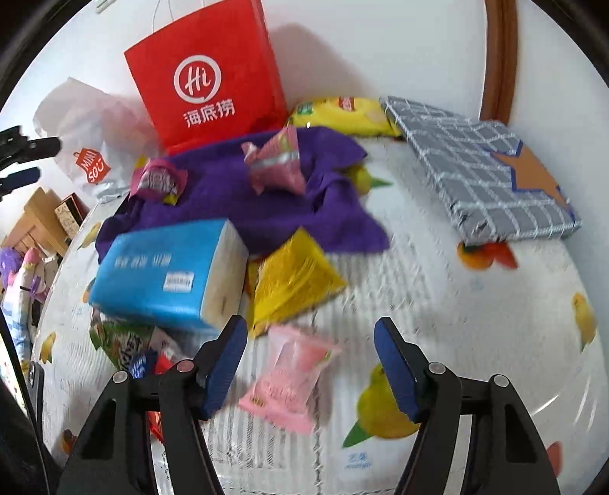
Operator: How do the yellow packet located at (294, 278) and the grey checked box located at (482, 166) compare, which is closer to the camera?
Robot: The yellow packet.
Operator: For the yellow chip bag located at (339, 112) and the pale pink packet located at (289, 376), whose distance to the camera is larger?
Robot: The more distant is the yellow chip bag.
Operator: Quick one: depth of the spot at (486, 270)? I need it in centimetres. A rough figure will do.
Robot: Approximately 17 centimetres.
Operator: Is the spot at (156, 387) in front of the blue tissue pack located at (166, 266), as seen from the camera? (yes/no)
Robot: yes
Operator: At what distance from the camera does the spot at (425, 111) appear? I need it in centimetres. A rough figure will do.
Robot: About 36 centimetres.
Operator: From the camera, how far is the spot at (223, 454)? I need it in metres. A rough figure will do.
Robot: It's 0.11 metres away.
